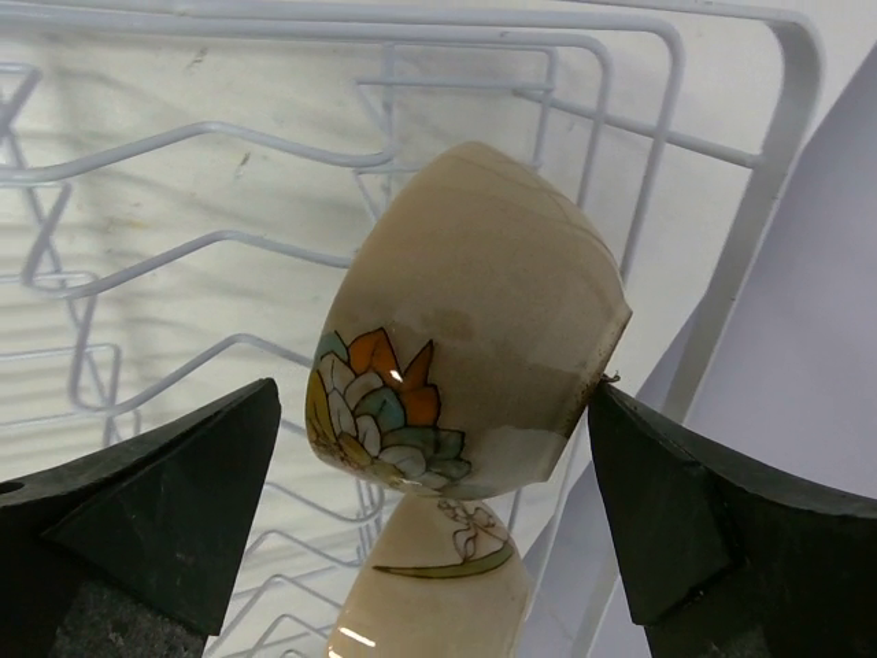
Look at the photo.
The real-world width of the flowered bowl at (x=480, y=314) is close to 67 mm.
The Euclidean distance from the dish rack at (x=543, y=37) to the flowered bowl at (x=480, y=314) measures 139 mm.
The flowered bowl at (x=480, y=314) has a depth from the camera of 125 mm.
